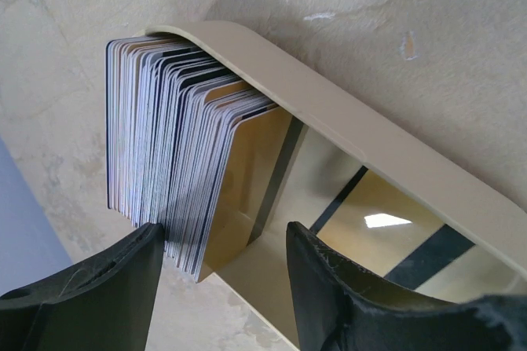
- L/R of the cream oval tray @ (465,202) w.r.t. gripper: right
